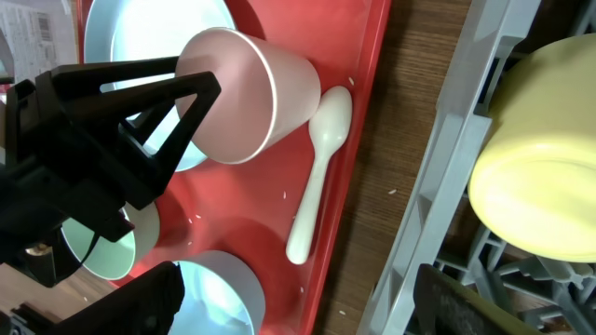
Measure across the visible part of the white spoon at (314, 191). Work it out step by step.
Actual size ≈ 15.7 cm
Opposite edges: (298, 264), (338, 86)
Size in the image = √((338 - 298)² + (264 - 86)²) = 182 px
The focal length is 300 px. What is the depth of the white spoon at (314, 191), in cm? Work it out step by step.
Distance from the camera = focal length · actual size / size in the image = 300 · 15.7 / 182 = 25.9 cm
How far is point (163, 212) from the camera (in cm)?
33.4
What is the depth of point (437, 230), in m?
0.13
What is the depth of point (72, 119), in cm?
13.4
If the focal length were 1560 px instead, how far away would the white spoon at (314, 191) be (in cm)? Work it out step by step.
Distance from the camera = focal length · actual size / size in the image = 1560 · 15.7 / 182 = 134.6 cm
